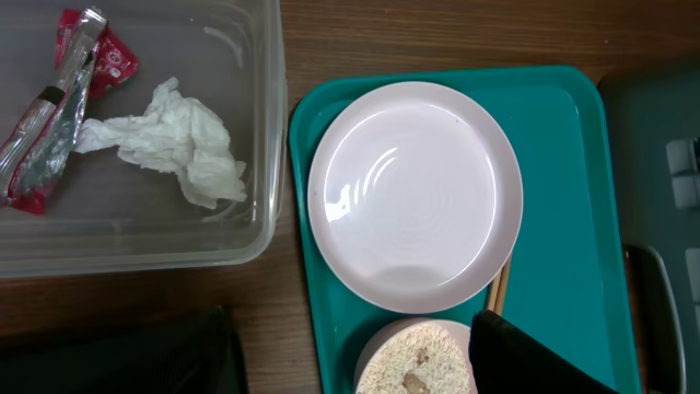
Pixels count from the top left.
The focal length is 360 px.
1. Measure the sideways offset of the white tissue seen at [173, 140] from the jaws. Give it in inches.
About 4.5 in to the left.
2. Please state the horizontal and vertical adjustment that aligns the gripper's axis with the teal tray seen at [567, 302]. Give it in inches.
To line the gripper up with the teal tray seen at [567, 302] in its own frame, it should move 8.3 in to the right and 6.7 in down.
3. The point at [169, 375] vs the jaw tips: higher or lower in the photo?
In the photo, the point at [169, 375] appears lower than the jaw tips.
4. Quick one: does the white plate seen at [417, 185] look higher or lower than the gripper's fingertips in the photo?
The white plate seen at [417, 185] is higher in the photo.
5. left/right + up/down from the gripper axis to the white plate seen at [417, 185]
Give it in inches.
Move 2.2 in to the right and 2.0 in down.
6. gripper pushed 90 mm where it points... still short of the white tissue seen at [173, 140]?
Yes
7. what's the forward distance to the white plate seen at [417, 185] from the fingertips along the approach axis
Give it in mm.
Roughly 206 mm ahead of the tips.
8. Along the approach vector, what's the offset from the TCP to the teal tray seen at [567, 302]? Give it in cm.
Still 19.2 cm.
